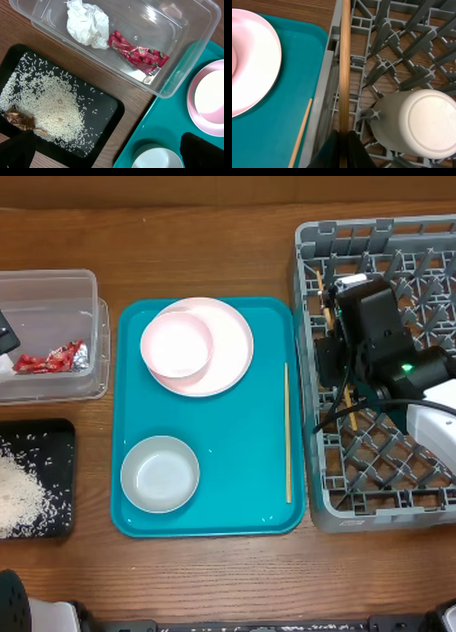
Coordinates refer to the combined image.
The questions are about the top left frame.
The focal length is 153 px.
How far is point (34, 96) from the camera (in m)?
0.346
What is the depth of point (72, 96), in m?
0.352
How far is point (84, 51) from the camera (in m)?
0.276
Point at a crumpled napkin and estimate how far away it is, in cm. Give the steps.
Pixel: (86, 23)
Edge pixels: (67, 24), (108, 24)
Span in pixels = 108 − 67 = 41 px
Physical span ≈ 8.5 cm
Distance = focal length × physical span / span in pixels = 153 × 8.5 / 41 = 31.7 cm
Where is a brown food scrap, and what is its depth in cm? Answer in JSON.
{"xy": [20, 119], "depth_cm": 33.3}
